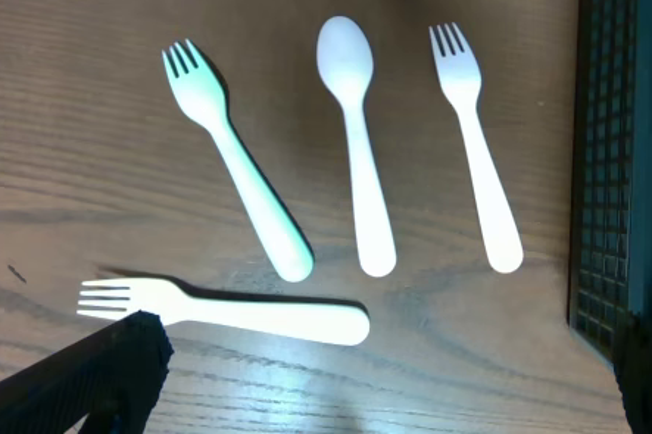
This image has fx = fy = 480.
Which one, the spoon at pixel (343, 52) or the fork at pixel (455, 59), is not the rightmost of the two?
the spoon

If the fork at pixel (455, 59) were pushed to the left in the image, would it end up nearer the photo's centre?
yes

